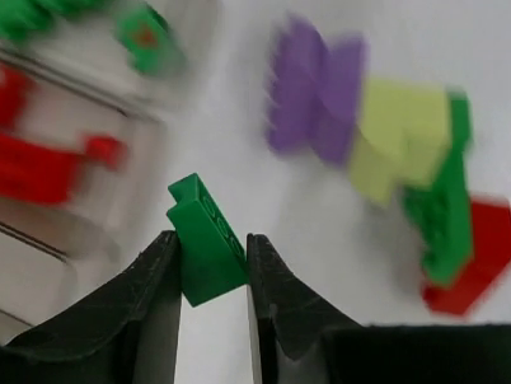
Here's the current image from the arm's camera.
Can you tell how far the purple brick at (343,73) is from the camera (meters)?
0.228m.

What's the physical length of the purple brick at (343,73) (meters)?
0.063m.

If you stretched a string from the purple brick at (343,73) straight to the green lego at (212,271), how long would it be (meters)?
0.125m.

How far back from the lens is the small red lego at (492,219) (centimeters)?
22.2cm.

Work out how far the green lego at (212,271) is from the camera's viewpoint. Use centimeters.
14.9cm.

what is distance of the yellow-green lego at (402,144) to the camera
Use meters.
0.207m.

